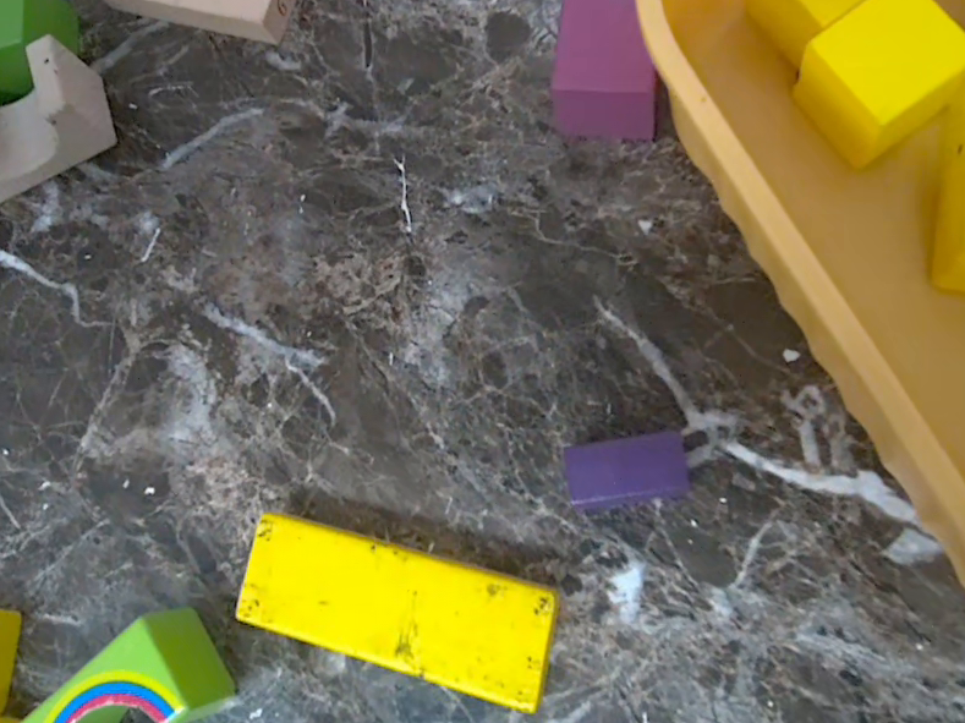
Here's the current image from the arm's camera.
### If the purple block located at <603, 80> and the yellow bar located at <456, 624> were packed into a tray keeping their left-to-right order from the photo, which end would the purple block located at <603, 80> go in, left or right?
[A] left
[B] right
[B] right

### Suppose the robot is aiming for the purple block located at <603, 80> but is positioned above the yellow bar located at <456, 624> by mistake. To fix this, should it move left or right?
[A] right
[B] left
[A] right

